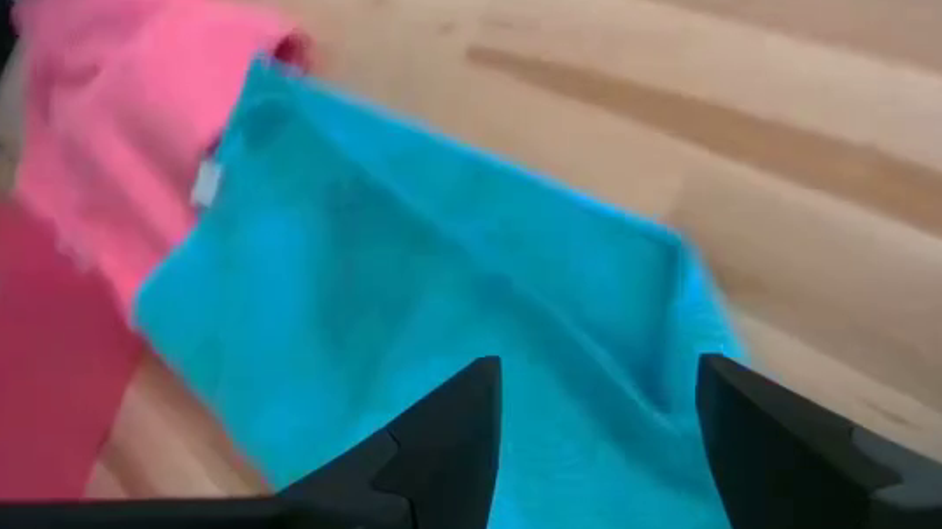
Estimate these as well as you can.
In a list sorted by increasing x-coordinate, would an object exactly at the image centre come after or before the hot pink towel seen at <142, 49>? after
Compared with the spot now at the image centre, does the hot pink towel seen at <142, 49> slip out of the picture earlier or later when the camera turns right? earlier
